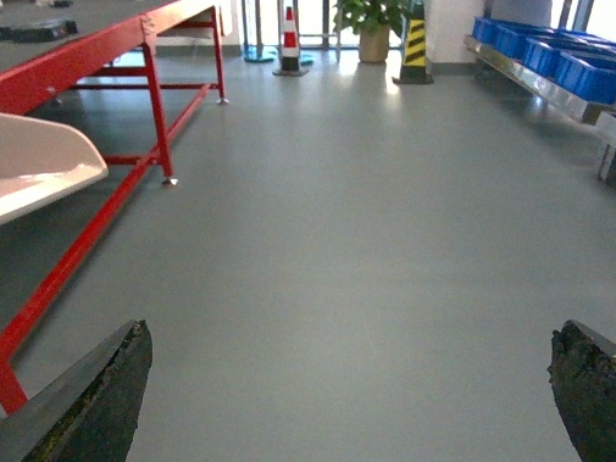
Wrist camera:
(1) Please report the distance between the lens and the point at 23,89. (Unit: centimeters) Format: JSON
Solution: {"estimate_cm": 116.9}
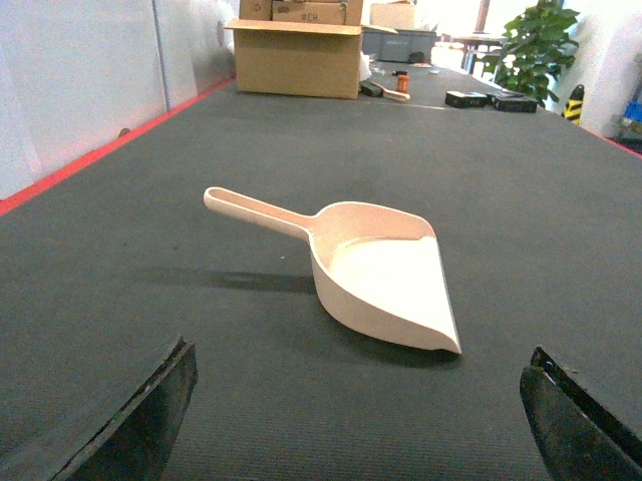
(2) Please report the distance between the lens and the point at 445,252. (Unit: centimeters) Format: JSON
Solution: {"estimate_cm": 53.9}
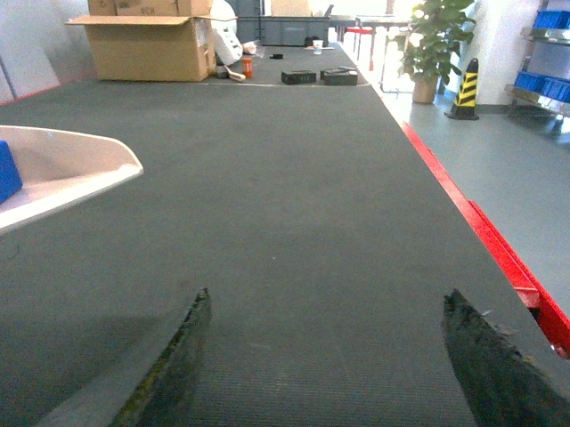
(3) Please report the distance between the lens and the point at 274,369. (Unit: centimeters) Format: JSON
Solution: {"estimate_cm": 32.6}
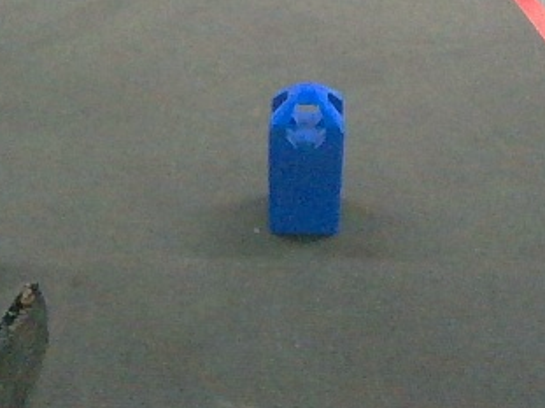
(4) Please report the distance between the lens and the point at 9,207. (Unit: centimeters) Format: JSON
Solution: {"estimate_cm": 48.3}
